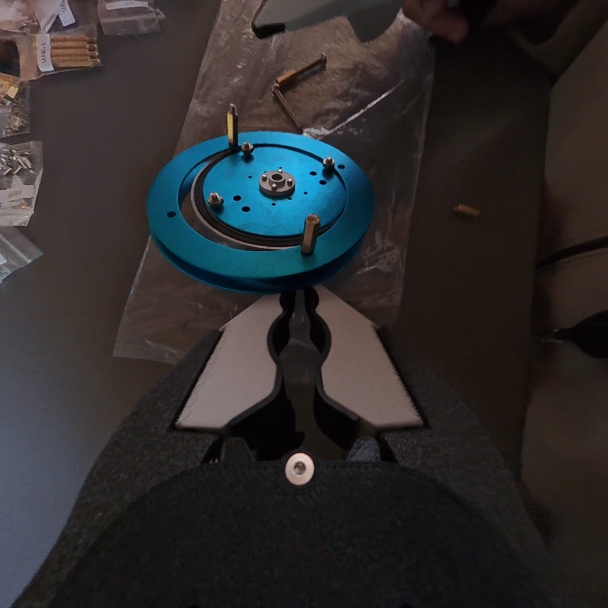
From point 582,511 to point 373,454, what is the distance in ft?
0.57

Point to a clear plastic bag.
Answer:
[378, 98]

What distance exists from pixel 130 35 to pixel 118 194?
0.13 m

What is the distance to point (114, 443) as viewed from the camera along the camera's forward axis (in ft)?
0.20

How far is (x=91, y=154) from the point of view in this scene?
0.604 ft

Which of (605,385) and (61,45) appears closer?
(605,385)

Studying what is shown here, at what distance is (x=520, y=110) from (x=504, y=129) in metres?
0.02

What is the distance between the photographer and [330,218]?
0.13 meters

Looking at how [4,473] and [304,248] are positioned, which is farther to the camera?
[4,473]

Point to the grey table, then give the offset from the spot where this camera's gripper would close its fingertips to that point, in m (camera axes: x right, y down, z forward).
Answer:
[98, 108], offset (-0.152, -0.130, 0.036)

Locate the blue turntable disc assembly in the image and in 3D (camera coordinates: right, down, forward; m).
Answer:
(263, 210), at (-0.021, -0.048, 0.131)

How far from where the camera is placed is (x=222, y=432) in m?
0.06

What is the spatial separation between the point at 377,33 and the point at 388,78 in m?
0.05

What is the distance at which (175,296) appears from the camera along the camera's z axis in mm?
171

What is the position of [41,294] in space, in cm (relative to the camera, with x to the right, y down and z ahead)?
(-17.6, -0.6, 17.1)

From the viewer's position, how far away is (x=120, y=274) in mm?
173

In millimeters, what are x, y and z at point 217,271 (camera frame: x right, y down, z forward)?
(-38, -14, 113)

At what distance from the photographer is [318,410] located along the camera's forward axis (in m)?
0.08

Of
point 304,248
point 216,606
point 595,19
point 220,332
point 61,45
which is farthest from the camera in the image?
point 61,45

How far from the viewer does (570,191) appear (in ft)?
0.56
